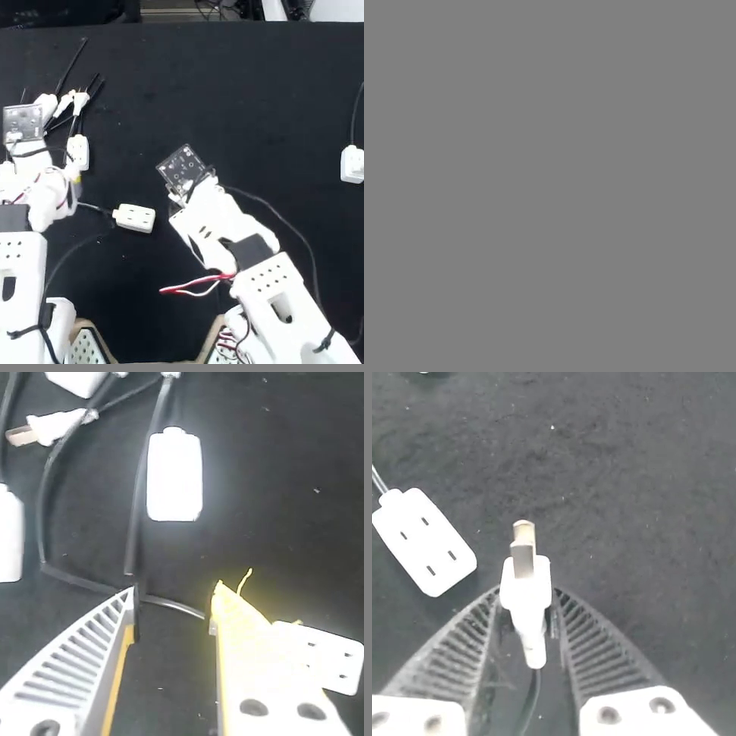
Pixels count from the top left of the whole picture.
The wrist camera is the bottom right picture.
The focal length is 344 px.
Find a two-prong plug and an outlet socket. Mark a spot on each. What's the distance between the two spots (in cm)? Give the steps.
Two-prong plug: at (526, 578), depth ≈ 11.4 cm
Outlet socket: at (424, 549), depth ≈ 17.0 cm
Gap in the image plane ≈ 5.5 cm
Depth gap = 17.0 - 11.4 = 5.6 cm
Total distance = √(gap in the image plane² + depth gap²) = √(5.5² + 5.6²) = 7.8 cm
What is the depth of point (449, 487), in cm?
19.3
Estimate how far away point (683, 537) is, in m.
0.206
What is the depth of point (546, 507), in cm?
19.8
